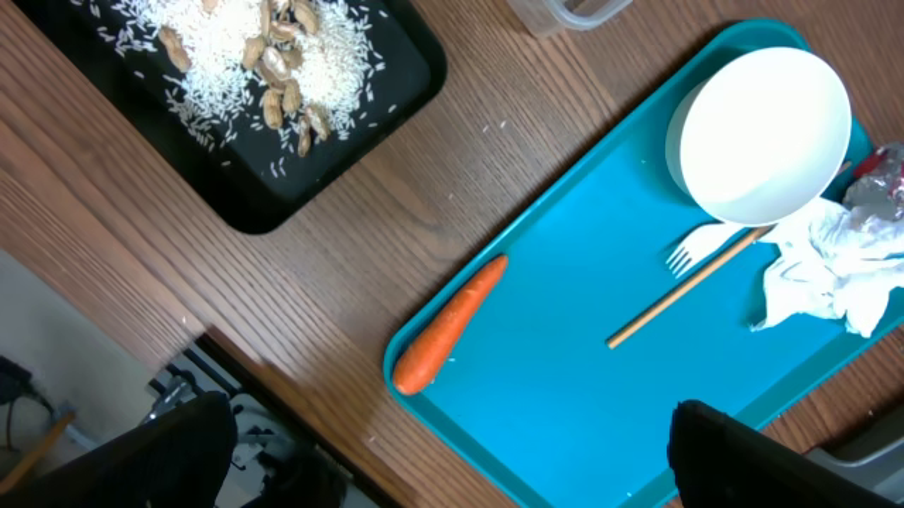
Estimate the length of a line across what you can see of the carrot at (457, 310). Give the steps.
Actual size ≈ 12.9 cm
Endpoints: (401, 391), (494, 258)
Size in the image = √((494 − 401)² + (391 − 258)²) = 162 px
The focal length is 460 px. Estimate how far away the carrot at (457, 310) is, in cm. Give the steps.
Depth = focal length × actual size ÷ size in the image = 460 × 12.9 ÷ 162 = 36.6 cm
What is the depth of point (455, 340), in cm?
36.5
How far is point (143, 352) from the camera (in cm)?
37.1
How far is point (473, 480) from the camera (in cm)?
42.4
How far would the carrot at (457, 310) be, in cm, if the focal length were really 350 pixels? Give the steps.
Depth = focal length × actual size ÷ size in the image = 350 × 12.9 ÷ 162 = 27.9 cm
